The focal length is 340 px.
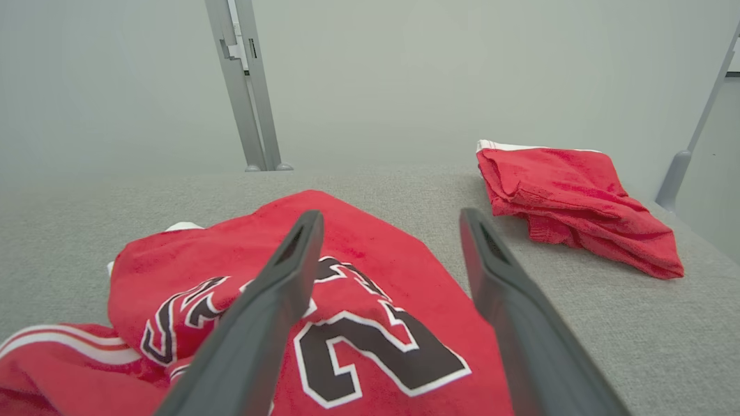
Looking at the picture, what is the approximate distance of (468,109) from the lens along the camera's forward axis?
0.709m

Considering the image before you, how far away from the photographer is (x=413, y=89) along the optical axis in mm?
685

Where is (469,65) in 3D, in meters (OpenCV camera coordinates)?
(0.196, -0.280, 0.661)

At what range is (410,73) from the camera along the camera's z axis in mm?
667

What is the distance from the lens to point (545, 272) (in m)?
0.280

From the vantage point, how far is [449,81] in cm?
67.7

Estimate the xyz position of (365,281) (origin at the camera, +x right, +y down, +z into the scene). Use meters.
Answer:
(-0.002, 0.040, 0.191)

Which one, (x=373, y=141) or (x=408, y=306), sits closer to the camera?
(x=408, y=306)

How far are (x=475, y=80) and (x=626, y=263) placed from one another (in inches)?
19.49

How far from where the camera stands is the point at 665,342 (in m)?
0.226

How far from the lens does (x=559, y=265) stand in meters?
0.286

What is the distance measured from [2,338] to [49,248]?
10.8cm

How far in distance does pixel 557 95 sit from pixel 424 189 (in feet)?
1.605

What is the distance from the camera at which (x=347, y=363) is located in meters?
0.162

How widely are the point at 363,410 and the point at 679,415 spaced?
0.185m

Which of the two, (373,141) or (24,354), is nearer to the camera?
(24,354)

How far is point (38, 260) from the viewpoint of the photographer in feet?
1.004

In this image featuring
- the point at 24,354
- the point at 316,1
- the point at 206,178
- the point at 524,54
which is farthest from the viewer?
the point at 524,54

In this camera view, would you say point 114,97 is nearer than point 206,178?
No

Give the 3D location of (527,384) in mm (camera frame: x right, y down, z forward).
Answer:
(29, 33, 64)

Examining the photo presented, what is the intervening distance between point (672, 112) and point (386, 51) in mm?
644

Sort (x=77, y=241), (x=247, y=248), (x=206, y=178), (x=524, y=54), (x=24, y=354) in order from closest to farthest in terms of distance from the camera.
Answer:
(x=24, y=354) < (x=247, y=248) < (x=77, y=241) < (x=206, y=178) < (x=524, y=54)

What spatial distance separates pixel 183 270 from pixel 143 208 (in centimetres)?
21.3
